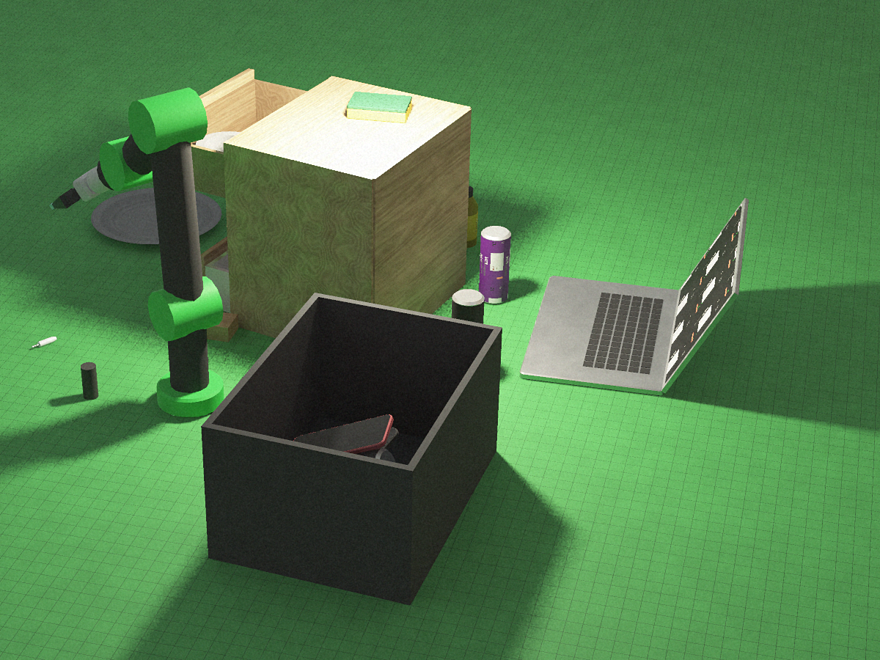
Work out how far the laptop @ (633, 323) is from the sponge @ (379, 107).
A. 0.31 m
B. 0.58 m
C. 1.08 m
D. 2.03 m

B

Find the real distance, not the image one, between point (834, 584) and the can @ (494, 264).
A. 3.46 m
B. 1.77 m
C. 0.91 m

C

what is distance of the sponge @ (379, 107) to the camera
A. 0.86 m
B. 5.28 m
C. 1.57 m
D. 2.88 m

D

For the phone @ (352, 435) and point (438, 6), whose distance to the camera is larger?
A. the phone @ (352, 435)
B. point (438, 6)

B

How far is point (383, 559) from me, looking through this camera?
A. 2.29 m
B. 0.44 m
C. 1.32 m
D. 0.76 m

A

